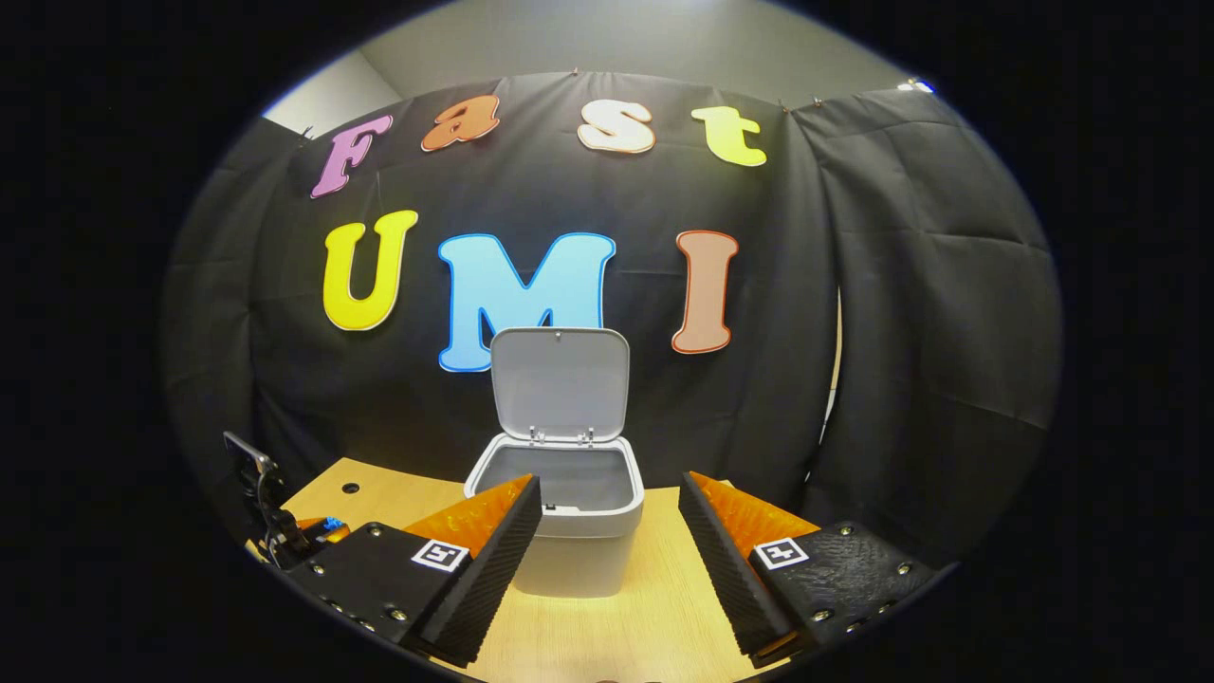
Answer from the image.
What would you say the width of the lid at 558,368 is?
Roughly 18.6 centimeters.
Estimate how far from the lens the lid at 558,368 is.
Roughly 39.4 centimeters.
